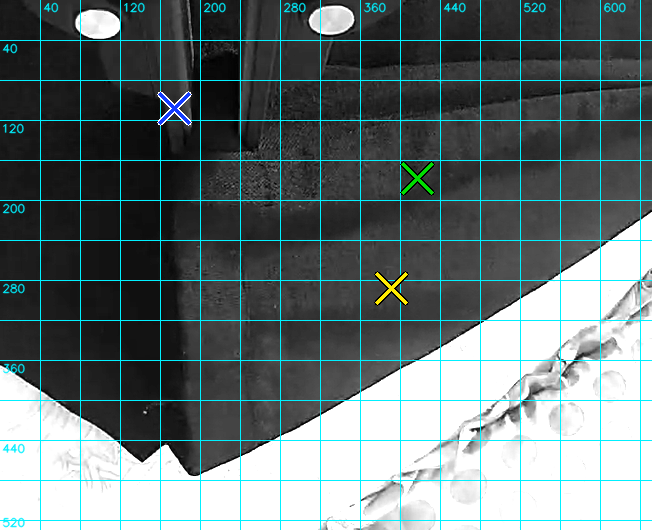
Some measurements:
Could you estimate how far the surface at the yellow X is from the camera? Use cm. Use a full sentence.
The surface at the yellow X sits 18.5 centimetres from the camera.

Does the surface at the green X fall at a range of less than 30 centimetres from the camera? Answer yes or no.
Yes

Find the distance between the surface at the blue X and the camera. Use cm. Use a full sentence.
The depth of the surface at the blue X is 9.7 centimetres.

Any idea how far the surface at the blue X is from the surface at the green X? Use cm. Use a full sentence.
The vector from the surface at the blue X to the surface at the green X has a length of 8.3 centimetres.

